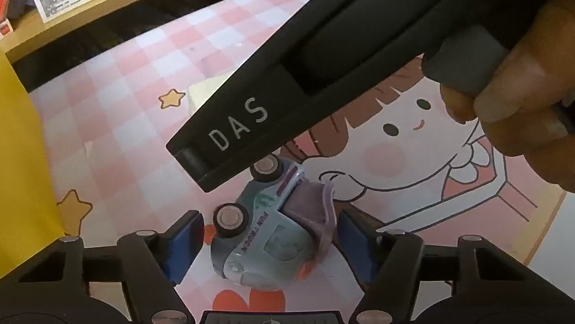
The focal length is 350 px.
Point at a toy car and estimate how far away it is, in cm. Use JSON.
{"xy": [273, 234], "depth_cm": 12.7}
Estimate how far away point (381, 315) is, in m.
0.060
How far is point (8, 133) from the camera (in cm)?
15.6
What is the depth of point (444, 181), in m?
0.187
